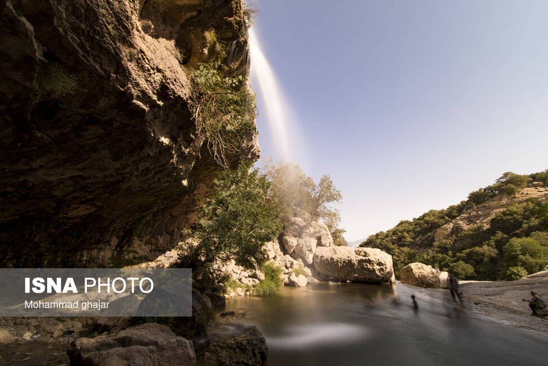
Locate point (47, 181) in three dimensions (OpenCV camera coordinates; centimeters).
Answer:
(-668, -4, 661)

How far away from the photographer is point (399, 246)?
2415 inches

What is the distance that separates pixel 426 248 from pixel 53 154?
69427 mm

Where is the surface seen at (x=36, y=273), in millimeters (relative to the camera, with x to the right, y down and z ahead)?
(-9625, 3681, 9075)

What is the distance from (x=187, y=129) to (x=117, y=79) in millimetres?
3038

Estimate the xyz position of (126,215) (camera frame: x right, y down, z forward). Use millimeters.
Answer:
(-7551, 1650, 11384)

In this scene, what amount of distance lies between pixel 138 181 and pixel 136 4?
5.52 meters

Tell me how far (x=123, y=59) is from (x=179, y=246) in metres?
9.97

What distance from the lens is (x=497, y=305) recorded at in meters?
13.0

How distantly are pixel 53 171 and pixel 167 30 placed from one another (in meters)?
5.77

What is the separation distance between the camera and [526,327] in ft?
31.0

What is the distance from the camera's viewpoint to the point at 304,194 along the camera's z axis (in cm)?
3728

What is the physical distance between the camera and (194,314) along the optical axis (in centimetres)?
835

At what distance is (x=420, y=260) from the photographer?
43.0m

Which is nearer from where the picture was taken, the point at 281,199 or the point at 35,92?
the point at 35,92

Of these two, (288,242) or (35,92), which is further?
(288,242)

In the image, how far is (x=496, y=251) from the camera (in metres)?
33.1

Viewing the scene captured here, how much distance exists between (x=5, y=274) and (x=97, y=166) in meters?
5.95

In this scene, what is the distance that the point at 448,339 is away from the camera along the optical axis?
9032 mm

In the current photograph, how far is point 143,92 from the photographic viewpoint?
5849 millimetres

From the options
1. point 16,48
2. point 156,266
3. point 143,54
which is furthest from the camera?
point 156,266

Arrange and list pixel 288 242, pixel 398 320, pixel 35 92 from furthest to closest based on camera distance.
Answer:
pixel 288 242 → pixel 398 320 → pixel 35 92

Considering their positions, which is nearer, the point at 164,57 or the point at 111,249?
the point at 164,57
